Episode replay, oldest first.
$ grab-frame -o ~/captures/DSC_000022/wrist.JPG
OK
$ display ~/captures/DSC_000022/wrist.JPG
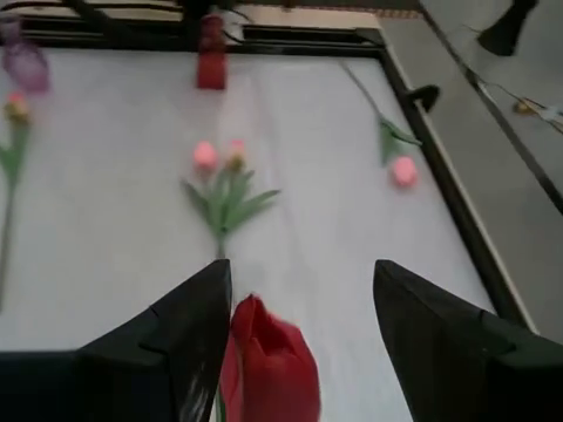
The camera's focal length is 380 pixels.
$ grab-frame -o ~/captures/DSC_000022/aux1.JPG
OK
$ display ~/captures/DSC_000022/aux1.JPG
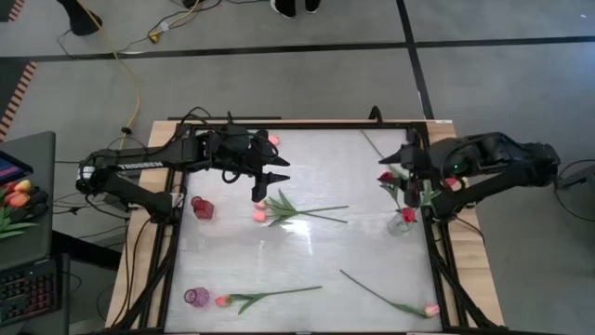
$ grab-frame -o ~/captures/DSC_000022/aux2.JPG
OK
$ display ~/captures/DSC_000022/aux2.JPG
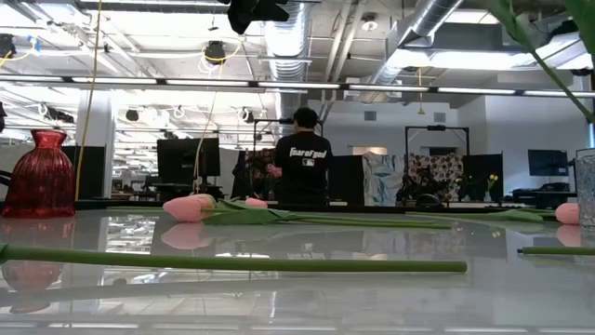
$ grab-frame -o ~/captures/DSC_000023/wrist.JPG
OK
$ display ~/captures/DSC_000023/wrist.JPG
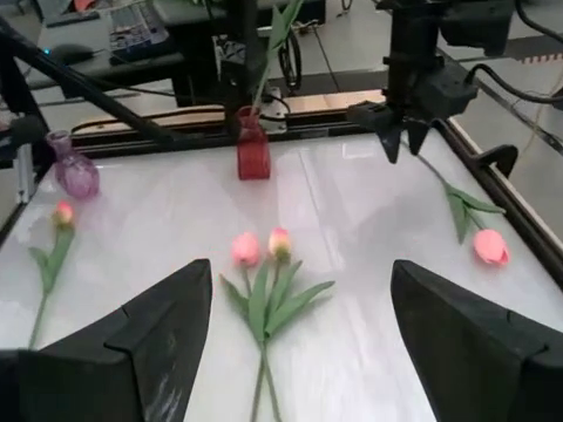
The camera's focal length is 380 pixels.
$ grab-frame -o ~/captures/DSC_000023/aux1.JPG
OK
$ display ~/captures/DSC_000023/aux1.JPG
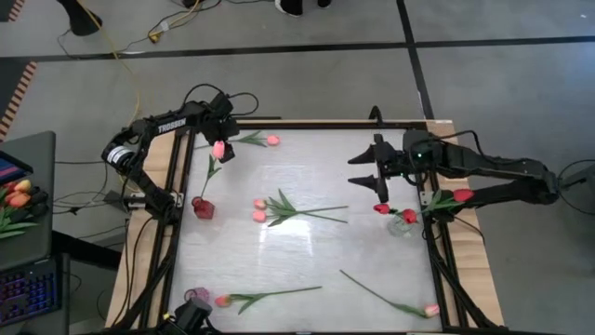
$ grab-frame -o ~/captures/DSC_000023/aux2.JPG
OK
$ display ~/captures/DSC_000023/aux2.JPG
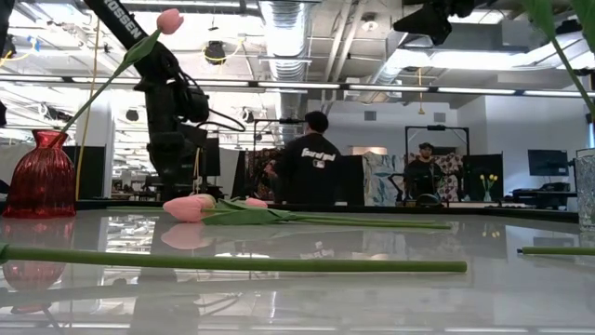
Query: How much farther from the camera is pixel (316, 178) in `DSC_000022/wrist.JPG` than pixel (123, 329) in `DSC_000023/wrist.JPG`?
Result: 51.8 cm
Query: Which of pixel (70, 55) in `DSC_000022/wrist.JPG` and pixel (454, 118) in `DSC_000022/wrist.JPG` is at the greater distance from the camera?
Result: pixel (454, 118) in `DSC_000022/wrist.JPG`
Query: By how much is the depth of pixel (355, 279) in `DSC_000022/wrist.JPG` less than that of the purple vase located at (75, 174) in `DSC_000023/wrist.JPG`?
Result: 9.2 cm
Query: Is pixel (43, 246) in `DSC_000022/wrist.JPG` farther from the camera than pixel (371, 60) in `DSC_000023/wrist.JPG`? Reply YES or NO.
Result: NO
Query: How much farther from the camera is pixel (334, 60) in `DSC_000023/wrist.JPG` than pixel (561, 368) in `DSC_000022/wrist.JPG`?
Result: 325.8 cm
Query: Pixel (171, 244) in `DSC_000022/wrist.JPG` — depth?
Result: 47.9 cm
